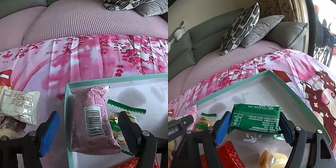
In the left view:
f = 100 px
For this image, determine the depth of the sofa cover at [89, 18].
~32.7 cm

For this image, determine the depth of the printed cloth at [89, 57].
~23.3 cm

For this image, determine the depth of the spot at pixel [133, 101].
~17.2 cm

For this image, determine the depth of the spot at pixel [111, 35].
~28.5 cm

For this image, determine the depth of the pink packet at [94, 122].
~11.3 cm

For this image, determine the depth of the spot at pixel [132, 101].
~17.3 cm

